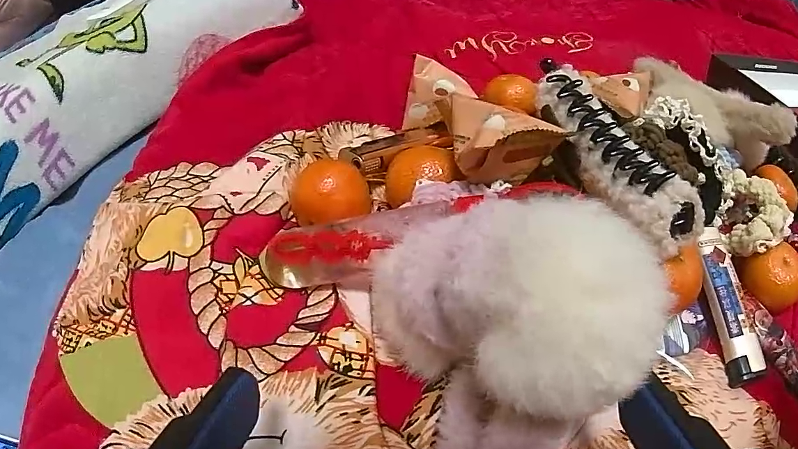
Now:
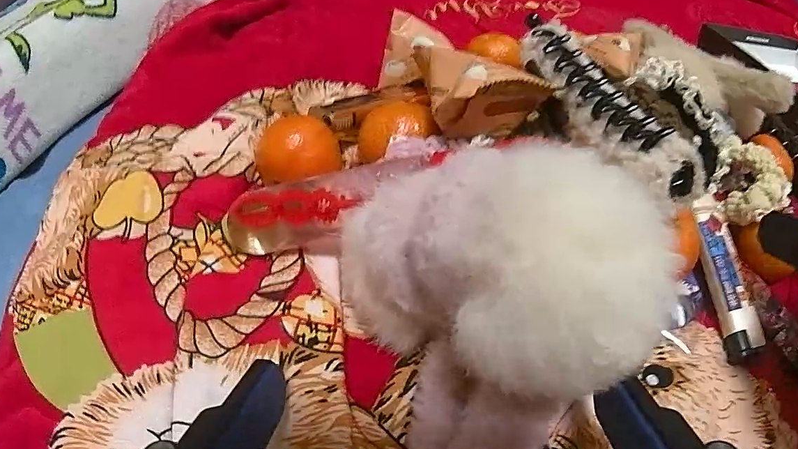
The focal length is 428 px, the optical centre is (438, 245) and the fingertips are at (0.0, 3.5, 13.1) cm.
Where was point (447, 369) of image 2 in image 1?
[470, 394]
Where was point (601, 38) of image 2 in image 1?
[612, 79]
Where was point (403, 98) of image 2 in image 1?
[427, 141]
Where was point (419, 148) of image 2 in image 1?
[443, 193]
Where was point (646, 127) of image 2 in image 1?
[651, 170]
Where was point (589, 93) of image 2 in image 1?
[600, 137]
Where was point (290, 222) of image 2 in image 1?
[324, 260]
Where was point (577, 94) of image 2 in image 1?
[588, 138]
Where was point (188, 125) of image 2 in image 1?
[223, 164]
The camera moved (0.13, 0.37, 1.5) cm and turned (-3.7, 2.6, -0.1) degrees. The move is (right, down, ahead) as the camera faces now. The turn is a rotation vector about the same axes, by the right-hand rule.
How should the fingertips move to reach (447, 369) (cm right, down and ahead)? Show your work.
Same point in image 1: (470, 394)
Lens distortion: small
With the camera's turn undone = (470, 394) rotated by (3.7, -2.6, 0.1) degrees = (450, 363)
Parallax in y = 363 - 369 = -6 px, too small to triangulate
Estimated depth ≈ 10.5 cm
Right of the camera = (x - centre x) * depth / focal length = (447 - 438) * 10.5 / 428 = 0.2 cm
Down from the camera = (y - centre y) * depth / focal length = (369 - 245) * 10.5 / 428 = 3.0 cm
From the fingertips = (right, down, depth) - fingertips = (0.2, 3.0, 10.5) - (0.0, 3.5, 13.1) = (0.2, -0.5, -2.6) cm
Between the fingers? maybe
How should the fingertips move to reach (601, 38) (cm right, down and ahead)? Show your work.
Same point in image 1: (612, 79)
Lens distortion: too large to triangulate
Estimated depth ≈ 20.2 cm
Right of the camera ≈ 8.9 cm
Down from the camera ≈ -11.3 cm
From the fingertips = (right, down, depth) - fingertips = (8.9, -11.3, 20.2) - (0.0, 3.5, 13.1) = (8.9, -14.8, 7.1) cm
Between the fingers? no
